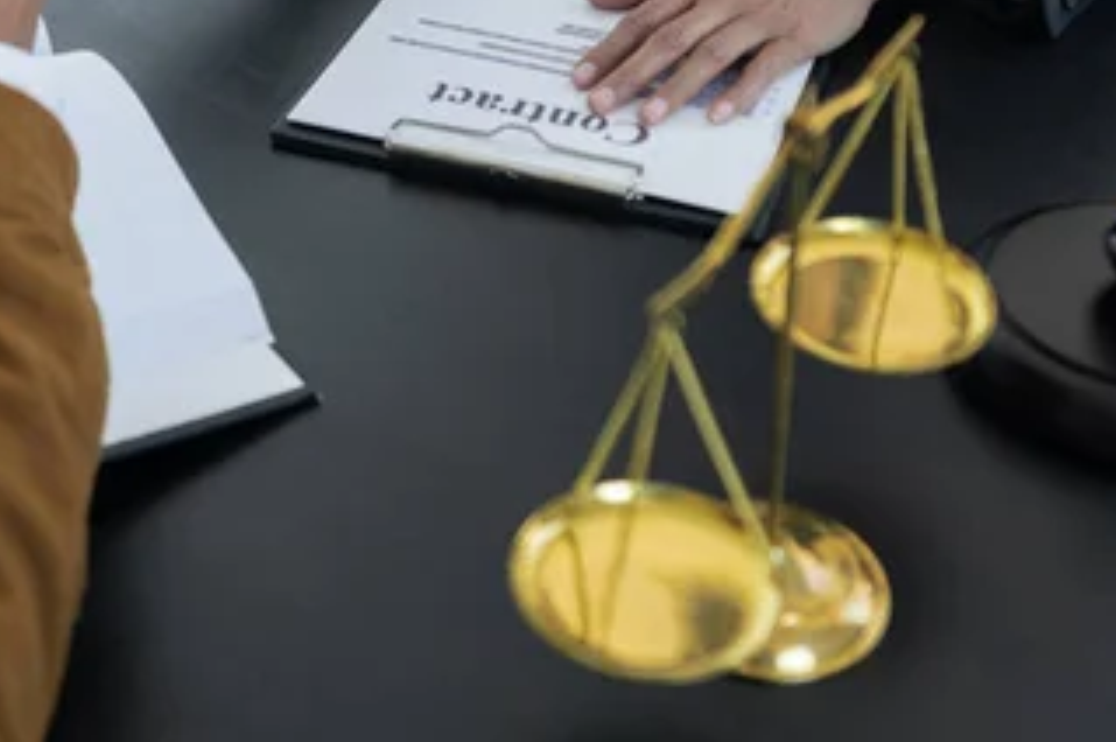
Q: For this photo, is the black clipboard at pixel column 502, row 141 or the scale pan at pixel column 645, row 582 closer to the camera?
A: The scale pan.
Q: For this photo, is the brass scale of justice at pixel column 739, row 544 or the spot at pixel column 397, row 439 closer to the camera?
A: The brass scale of justice at pixel column 739, row 544.
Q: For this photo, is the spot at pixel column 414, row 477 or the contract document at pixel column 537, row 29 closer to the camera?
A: The spot at pixel column 414, row 477.
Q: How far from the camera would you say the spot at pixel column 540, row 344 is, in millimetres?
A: About 910 mm.
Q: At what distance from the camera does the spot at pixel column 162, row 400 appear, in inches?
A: About 34.8 in.
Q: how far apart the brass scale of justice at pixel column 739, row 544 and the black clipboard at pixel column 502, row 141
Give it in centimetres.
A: About 27.1 cm.
